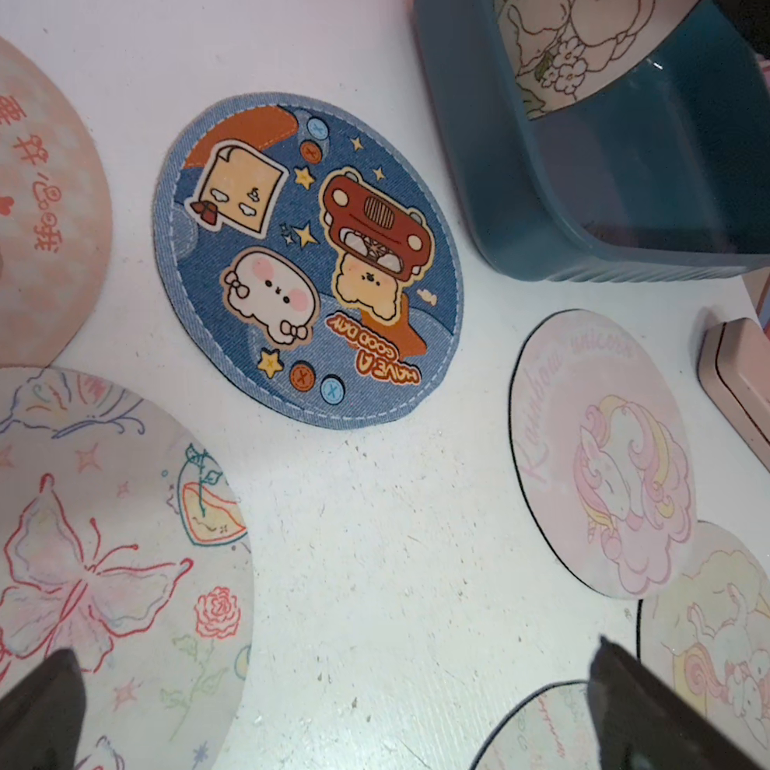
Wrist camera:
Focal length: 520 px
Which side should I shove the butterfly coaster @ (x=9, y=519) from, right or left, so it slides out of the frame across the more distant side edge? left
If the camera pans left, will the butterfly coaster @ (x=9, y=519) drift toward the middle of the frame? yes
